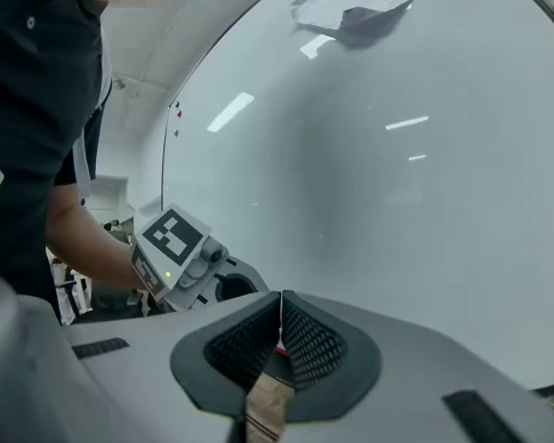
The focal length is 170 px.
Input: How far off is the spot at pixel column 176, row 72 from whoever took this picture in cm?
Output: ~163.0 centimetres
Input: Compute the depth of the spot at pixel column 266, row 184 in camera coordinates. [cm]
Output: ~27.2 centimetres
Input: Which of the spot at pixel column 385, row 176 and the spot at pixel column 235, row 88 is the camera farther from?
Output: The spot at pixel column 235, row 88
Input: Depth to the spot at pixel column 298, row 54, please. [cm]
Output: ~21.1 centimetres
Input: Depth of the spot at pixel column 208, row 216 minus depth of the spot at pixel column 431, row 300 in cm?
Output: ~27.8 centimetres
